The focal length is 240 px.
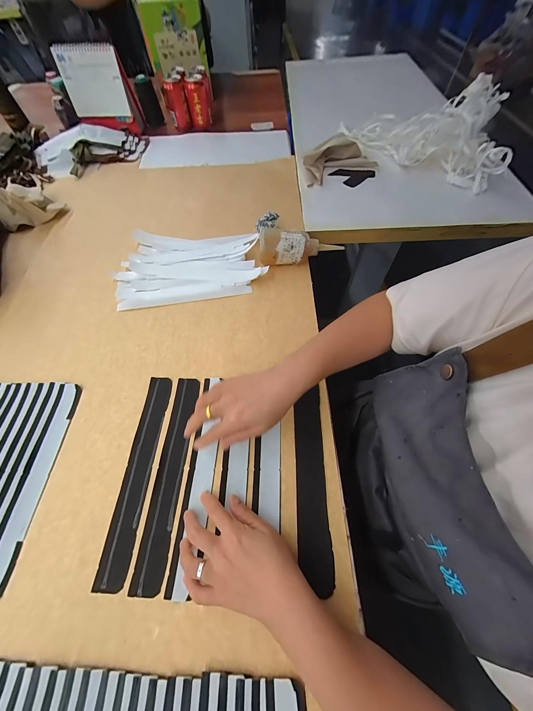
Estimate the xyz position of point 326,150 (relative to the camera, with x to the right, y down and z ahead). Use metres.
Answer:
(0.150, -0.515, 0.612)

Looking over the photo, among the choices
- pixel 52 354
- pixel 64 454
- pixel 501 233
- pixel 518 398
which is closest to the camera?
pixel 518 398

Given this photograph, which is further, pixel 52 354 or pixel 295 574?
pixel 52 354

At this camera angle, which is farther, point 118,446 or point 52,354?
point 52,354

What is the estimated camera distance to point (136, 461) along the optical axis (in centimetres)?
34.1

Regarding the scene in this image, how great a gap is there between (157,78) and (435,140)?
3.004ft

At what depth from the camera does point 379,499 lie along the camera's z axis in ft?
1.14

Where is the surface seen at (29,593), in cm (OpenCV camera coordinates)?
(-26.9, 26.9, 27.7)

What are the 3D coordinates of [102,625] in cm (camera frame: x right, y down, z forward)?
(-17.5, 28.8, 26.0)

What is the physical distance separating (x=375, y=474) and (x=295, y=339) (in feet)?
0.78

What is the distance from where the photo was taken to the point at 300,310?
0.44 meters

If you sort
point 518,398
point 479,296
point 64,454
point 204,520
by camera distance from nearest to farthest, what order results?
point 518,398, point 479,296, point 204,520, point 64,454

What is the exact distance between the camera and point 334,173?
2.127ft

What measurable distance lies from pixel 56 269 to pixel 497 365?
740 mm

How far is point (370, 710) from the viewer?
19.0 centimetres

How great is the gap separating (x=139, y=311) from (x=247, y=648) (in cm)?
49.2

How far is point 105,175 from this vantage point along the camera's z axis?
687mm

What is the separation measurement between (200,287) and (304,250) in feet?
0.70

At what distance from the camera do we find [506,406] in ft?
0.60

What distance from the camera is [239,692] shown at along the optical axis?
0.23 meters

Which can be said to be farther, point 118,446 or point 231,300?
point 231,300

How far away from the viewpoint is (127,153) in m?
0.72

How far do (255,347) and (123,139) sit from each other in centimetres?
80.5
